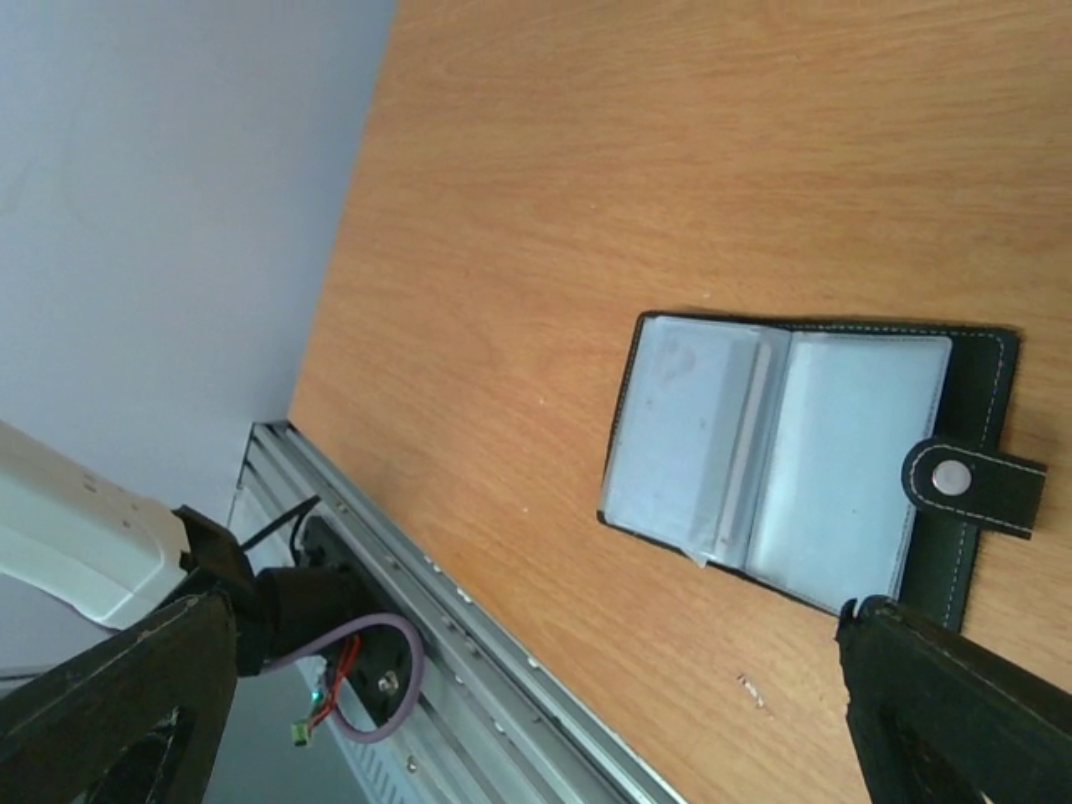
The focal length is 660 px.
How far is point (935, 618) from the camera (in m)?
0.203
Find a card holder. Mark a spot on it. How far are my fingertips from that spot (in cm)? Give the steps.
Where the fingertips would meet: pixel (535, 630), depth ~ 9.5 cm
Card holder: pixel (794, 520), depth ~ 23.7 cm
Ahead = object depth - fingertip depth = 23.7 - 9.5 = 14.2 cm
Right of the fingertips ~ 9.5 cm
Down from the fingertips ~ 1.1 cm
Total distance = sqrt(ahead**2 + right**2 + down**2) = sqrt(14.2**2 + 9.5**2 + 1.1**2) = 17.1 cm
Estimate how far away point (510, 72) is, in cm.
44.5
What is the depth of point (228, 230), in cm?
64.9
